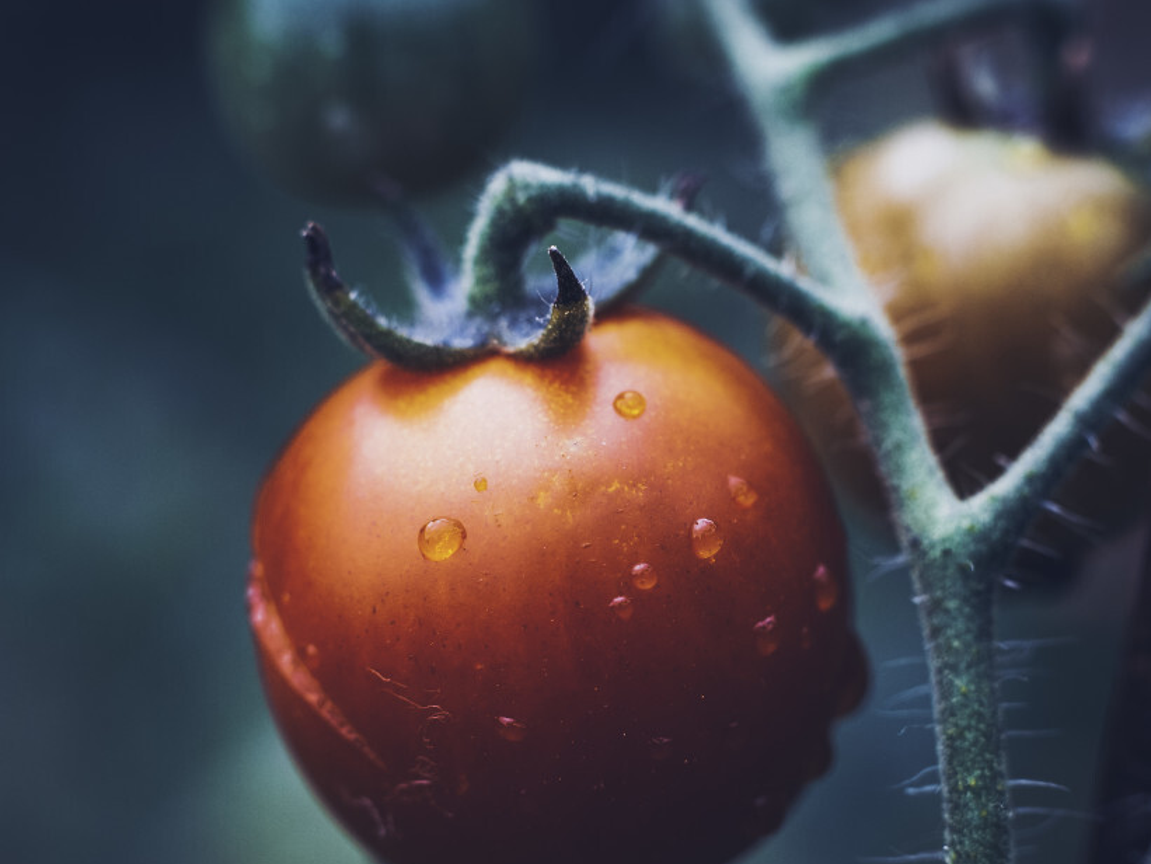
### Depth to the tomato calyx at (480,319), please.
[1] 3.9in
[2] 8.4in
[1] 3.9in

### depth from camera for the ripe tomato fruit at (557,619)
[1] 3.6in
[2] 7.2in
[1] 3.6in

